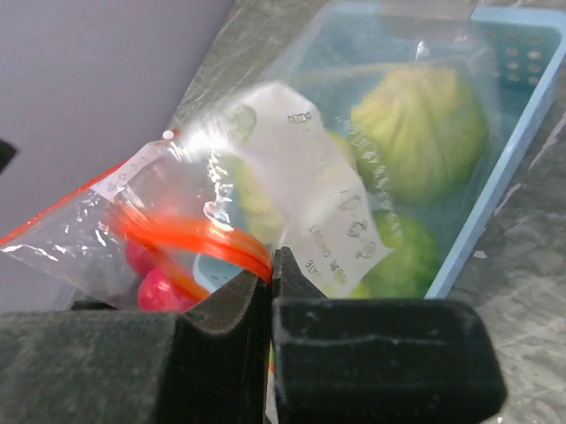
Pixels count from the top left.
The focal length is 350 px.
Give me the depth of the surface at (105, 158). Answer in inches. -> approx. 23.5 in
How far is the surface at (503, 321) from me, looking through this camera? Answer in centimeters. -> approx. 25.7 cm
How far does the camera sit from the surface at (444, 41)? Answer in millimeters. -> approx. 268 mm
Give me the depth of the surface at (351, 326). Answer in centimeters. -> approx. 3.3 cm
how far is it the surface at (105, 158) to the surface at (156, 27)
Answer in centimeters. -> approx. 23.2 cm
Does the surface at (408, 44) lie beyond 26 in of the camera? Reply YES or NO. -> NO
